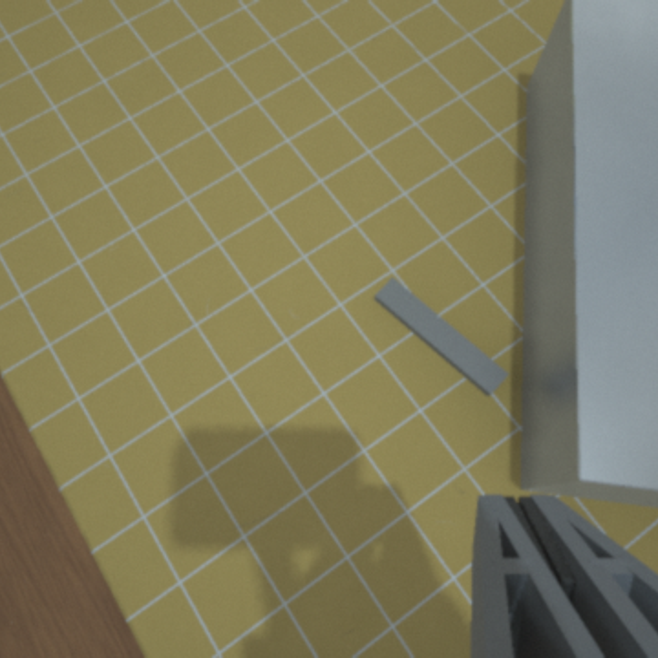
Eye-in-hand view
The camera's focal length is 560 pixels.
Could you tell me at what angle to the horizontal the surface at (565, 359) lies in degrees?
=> 90
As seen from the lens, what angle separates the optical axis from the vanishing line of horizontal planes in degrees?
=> 71
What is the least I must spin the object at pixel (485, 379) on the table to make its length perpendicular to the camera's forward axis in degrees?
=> 44
